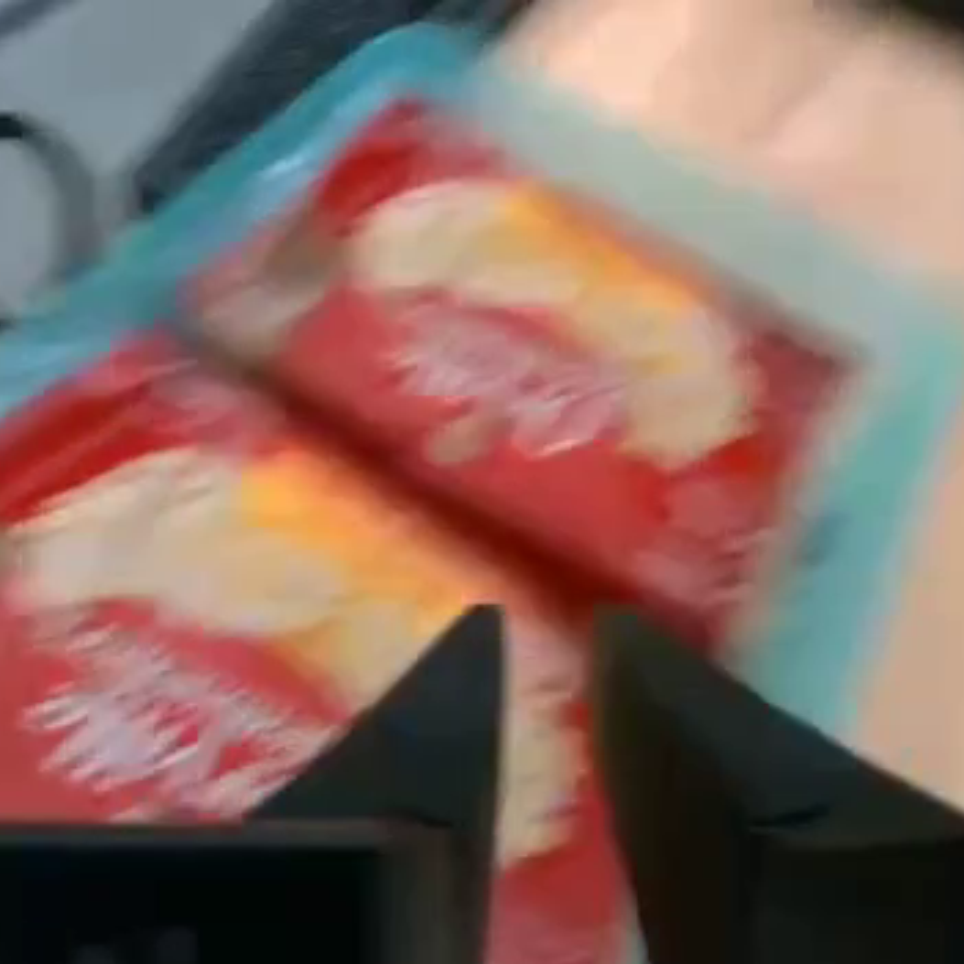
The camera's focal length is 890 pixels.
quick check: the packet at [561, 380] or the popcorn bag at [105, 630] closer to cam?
The popcorn bag
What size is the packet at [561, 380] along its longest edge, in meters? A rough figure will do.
Approx. 0.15 m
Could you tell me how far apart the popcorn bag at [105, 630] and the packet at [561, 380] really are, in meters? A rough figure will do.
Approx. 0.12 m
